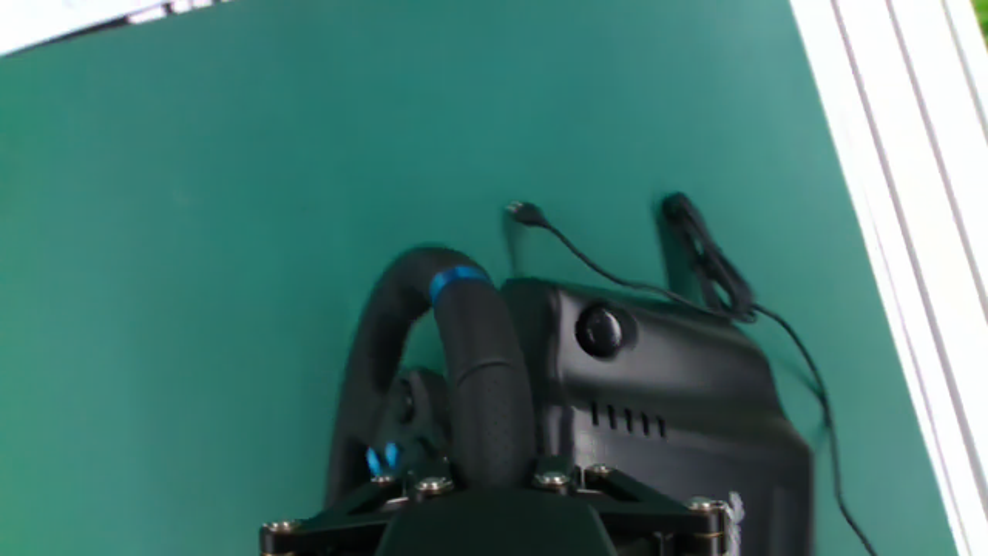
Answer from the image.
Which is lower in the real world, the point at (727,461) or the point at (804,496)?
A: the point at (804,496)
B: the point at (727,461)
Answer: A
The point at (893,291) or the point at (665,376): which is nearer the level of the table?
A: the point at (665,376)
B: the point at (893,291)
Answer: B
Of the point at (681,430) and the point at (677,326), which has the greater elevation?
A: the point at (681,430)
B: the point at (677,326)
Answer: A
